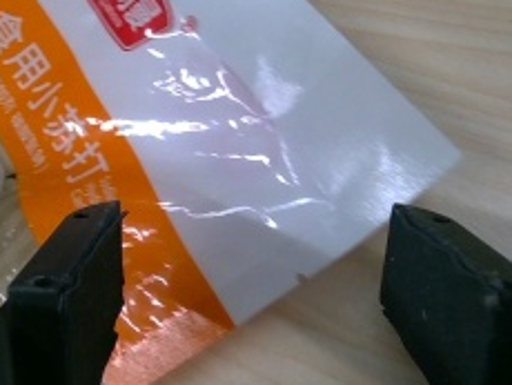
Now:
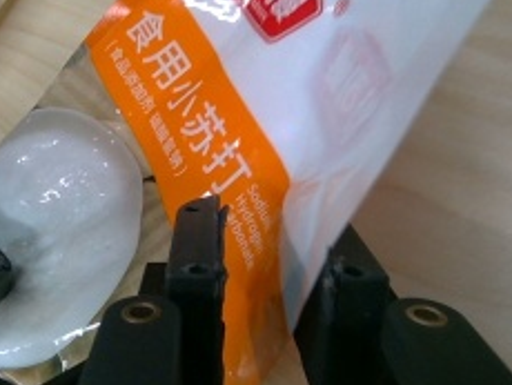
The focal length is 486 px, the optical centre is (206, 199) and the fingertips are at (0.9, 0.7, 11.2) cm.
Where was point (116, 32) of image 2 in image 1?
out of view
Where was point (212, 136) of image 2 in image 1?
[74, 136]
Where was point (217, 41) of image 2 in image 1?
[74, 43]
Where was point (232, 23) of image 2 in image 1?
[88, 27]
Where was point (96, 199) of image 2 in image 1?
out of view
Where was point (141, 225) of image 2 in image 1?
out of view
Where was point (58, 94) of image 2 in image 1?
out of view
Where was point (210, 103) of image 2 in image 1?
[71, 104]
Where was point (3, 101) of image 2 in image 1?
out of view
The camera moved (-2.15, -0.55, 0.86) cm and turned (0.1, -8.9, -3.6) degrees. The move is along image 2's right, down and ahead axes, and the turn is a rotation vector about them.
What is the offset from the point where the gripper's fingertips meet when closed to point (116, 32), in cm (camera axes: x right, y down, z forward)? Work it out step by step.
Match in image 1: out of view, so can't triangulate
Depth by eye ≈ 16.4 cm
Right of the camera = (x - centre x) * depth / focal length = (116 - 206) * 16.4 / 486 = -3.0 cm
Down from the camera = (y - centre y) * depth / focal length = (32 - 199) * 16.4 / 486 = -5.6 cm
From the fingertips = (right, down, depth) - fingertips = (-3.0, -5.6, 16.4) - (0.9, 0.7, 11.2) = (-3.9, -6.3, 5.2) cm
Is that point where the fingertips would close? no
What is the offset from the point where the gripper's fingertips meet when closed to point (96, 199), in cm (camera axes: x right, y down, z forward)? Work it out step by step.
Match in image 1: out of view, so can't triangulate
Depth by eye ≈ 15.1 cm
Right of the camera = (x - centre x) * depth / focal length = (96 - 206) * 15.1 / 486 = -3.4 cm
Down from the camera = (y - centre y) * depth / focal length = (199 - 199) * 15.1 / 486 = 0.0 cm
From the fingertips = (right, down, depth) - fingertips = (-3.4, 0.0, 15.1) - (0.9, 0.7, 11.2) = (-4.3, -0.7, 3.9) cm
Is that point where the fingertips would close? no
